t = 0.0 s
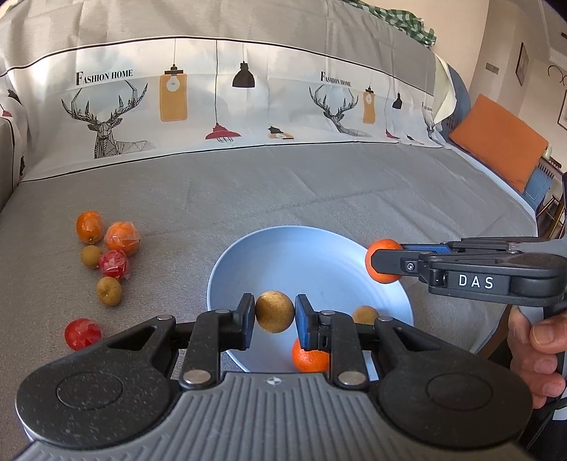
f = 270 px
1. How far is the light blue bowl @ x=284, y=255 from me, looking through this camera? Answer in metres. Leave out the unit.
0.290
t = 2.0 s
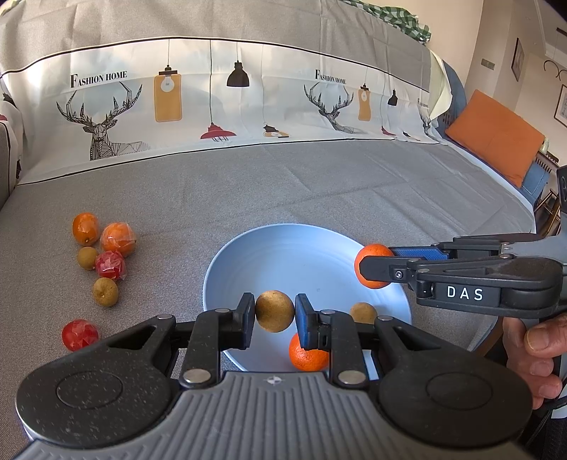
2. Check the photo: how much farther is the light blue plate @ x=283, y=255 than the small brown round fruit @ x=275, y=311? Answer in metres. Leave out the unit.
0.151
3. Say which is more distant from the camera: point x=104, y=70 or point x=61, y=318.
point x=104, y=70
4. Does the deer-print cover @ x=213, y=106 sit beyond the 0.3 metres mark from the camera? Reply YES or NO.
YES.
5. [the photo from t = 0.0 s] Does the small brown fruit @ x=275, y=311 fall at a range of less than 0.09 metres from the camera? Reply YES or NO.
NO.
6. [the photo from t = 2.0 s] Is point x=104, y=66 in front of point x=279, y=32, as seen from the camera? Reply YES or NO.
YES.
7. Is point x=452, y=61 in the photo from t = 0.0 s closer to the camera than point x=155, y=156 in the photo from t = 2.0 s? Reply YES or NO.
NO.
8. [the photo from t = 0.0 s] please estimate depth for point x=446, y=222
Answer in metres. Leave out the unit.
0.438
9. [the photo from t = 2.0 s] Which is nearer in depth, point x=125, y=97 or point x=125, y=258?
point x=125, y=258
